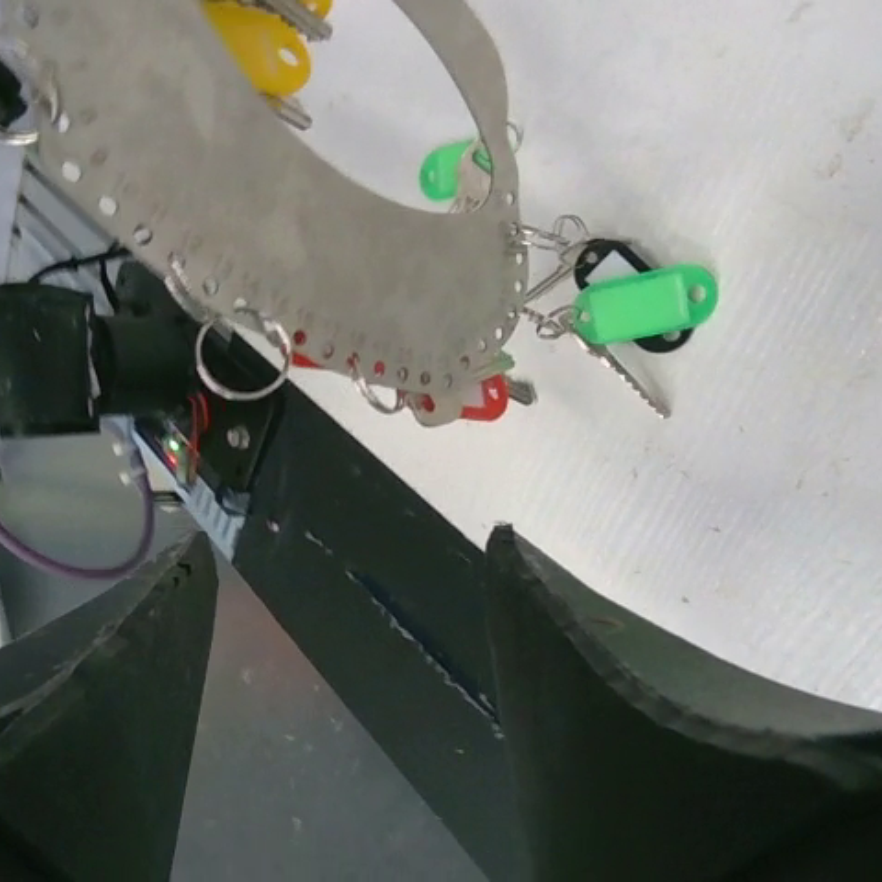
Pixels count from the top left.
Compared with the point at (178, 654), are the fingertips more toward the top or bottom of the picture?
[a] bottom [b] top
[b]
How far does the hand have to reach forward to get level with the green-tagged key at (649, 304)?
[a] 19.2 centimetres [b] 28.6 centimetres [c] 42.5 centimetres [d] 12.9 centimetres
[d]
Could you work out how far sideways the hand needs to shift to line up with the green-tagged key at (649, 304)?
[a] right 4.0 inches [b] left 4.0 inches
[a]
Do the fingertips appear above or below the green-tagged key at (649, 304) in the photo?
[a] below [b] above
[a]
